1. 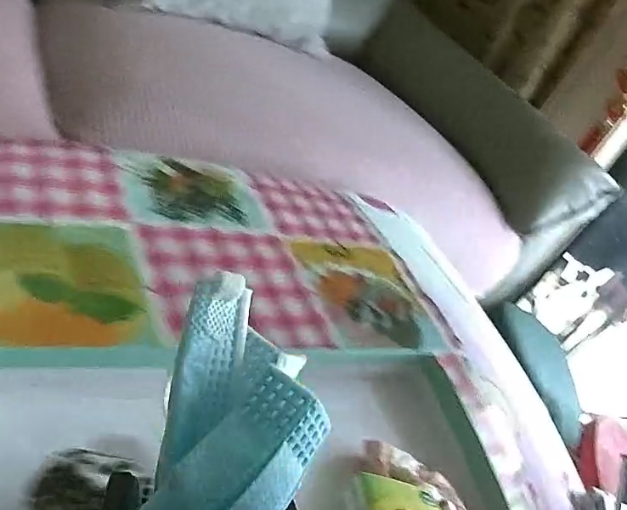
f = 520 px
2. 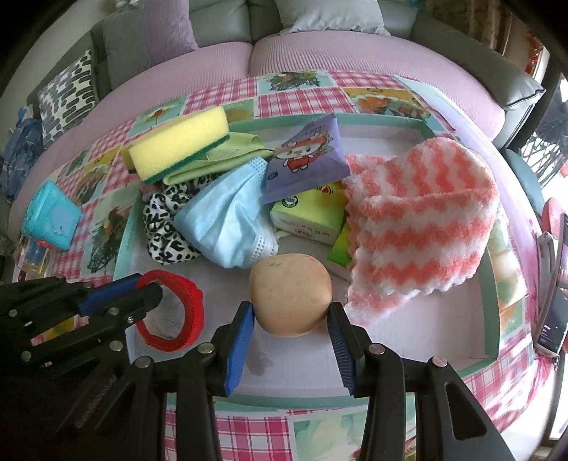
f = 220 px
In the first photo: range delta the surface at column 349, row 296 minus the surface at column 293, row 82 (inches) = -13.3
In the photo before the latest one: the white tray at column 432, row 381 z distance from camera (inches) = 13.6
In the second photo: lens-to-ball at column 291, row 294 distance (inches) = 4.5
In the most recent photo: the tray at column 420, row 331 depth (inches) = 4.9
